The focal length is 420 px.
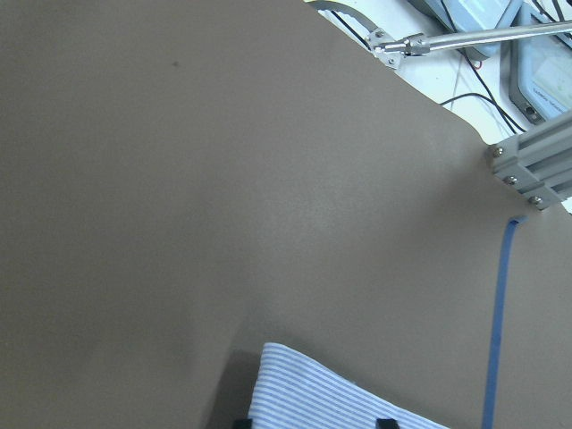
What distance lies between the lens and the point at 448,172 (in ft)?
1.071

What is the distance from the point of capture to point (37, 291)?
0.172 meters

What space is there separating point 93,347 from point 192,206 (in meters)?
0.080

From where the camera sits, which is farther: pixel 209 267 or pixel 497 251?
pixel 497 251

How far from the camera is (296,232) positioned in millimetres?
242

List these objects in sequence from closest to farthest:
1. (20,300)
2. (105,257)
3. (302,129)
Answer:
(20,300)
(105,257)
(302,129)

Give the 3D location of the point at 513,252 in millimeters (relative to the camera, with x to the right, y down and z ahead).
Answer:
(183, 29, 335)

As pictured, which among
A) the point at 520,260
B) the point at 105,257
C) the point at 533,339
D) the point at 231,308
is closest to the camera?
the point at 105,257

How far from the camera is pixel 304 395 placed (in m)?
0.195

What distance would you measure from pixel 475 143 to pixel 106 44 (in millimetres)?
289

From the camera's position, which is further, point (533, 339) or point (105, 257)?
point (533, 339)

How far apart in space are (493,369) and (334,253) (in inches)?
5.65

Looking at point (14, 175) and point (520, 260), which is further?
point (520, 260)

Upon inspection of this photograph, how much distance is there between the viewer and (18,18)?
204 mm

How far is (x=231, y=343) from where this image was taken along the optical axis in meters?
0.204

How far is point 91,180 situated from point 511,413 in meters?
0.299

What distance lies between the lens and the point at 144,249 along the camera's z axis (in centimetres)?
19.8

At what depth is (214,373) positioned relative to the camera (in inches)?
7.73

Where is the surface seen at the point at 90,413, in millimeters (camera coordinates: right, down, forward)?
(-80, 80, 168)

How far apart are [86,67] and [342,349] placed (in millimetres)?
203

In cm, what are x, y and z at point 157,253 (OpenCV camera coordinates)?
(-6.2, 1.8, 20.1)

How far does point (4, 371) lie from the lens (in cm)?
15.9

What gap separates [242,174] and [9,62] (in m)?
0.124
